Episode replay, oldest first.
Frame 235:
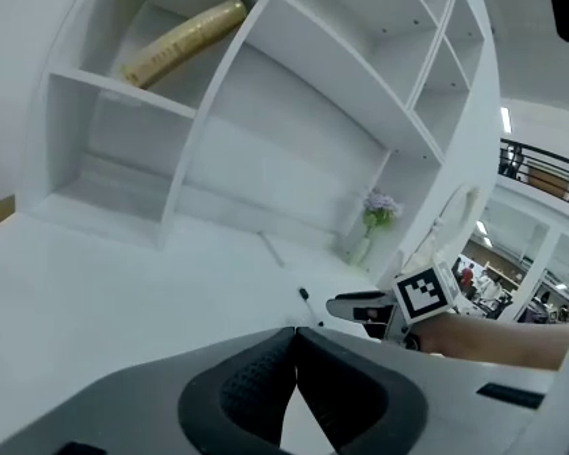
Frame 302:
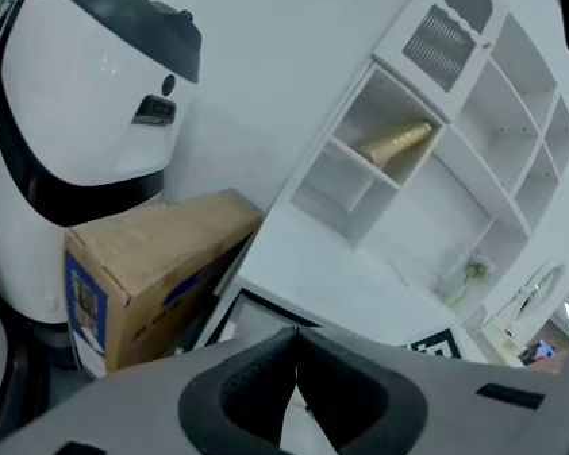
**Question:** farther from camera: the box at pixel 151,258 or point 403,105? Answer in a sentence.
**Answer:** My answer is point 403,105.

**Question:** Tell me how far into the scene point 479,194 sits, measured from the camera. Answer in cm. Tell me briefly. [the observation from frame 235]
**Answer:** About 144.3 cm from the camera.

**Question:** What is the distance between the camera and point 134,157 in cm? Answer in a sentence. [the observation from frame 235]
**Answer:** The camera is 48.6 cm from point 134,157.

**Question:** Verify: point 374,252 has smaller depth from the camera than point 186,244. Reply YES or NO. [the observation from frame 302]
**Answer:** NO.

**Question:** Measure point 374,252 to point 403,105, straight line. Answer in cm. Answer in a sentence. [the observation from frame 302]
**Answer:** I get 63.9 cm.

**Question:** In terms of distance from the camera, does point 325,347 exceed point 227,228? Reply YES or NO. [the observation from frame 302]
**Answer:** NO.

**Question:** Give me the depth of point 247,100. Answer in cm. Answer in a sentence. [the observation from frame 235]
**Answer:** That's 54.6 cm.

